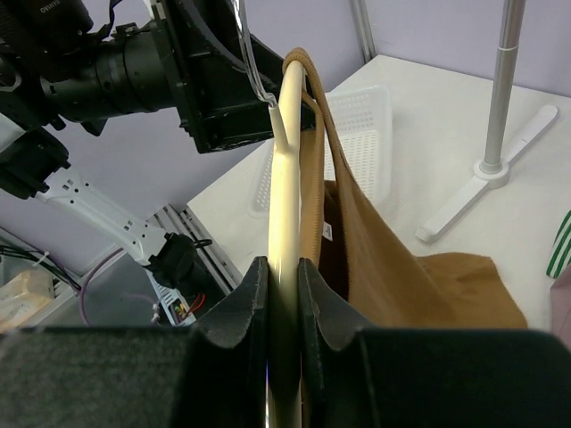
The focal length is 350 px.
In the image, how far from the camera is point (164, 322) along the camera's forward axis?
2.261 ft

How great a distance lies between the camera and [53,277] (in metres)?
0.90

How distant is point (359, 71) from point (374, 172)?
16.55 inches

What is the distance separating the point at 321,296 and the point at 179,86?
0.571 ft

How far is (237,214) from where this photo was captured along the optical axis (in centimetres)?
80.9

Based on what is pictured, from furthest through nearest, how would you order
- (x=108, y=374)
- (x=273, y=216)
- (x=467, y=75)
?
(x=467, y=75) → (x=273, y=216) → (x=108, y=374)

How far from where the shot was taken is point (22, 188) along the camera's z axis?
0.45 meters

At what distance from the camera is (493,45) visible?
2.388 feet

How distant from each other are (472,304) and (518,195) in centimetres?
22.6

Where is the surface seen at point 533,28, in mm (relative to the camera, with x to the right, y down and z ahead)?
(455, -353, 642)

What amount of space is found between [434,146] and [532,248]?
0.929 feet

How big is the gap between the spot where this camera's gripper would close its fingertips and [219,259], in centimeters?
61.3

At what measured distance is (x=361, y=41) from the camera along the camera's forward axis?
1003mm

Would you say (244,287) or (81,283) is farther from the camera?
(81,283)

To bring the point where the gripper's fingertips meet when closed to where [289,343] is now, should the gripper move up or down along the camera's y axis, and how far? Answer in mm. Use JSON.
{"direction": "down", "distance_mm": 22}

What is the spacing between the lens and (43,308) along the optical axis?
2.787 feet

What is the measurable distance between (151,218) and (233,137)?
74.4cm

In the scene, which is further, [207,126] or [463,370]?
[207,126]

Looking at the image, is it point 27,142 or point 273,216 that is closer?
point 273,216

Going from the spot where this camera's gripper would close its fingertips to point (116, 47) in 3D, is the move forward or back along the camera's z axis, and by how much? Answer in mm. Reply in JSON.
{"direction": "forward", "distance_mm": 98}

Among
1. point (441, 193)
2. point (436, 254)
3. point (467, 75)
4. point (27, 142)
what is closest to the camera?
point (27, 142)

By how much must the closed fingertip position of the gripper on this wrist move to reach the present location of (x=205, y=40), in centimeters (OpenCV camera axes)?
(-4.7, -12.3, 5.4)

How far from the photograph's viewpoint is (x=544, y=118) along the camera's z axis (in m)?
0.64

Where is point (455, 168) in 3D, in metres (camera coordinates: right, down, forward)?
(0.320, -0.096, 0.668)

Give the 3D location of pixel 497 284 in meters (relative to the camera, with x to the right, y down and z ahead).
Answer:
(0.301, 0.097, 0.499)

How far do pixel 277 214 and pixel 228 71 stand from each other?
124 mm

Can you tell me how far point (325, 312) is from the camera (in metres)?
0.09
